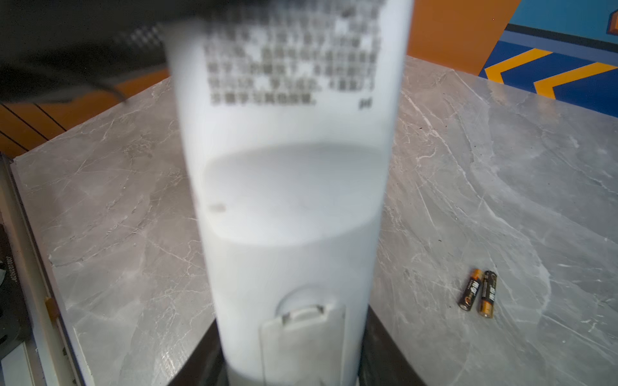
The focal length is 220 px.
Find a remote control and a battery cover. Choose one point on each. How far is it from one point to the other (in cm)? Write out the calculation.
Remote control: at (290, 200), depth ≈ 4.9 cm
Battery cover: at (301, 344), depth ≈ 5.9 cm
Gap in the image plane ≈ 3.7 cm
Depth gap = 5.9 − 4.9 = 1.0 cm
Distance = √(gap in the image plane² + depth gap²) = √(3.7² + 1.0²) = 3.8 cm
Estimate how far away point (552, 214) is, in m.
0.266
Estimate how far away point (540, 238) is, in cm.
25.0
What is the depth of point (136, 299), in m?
0.245
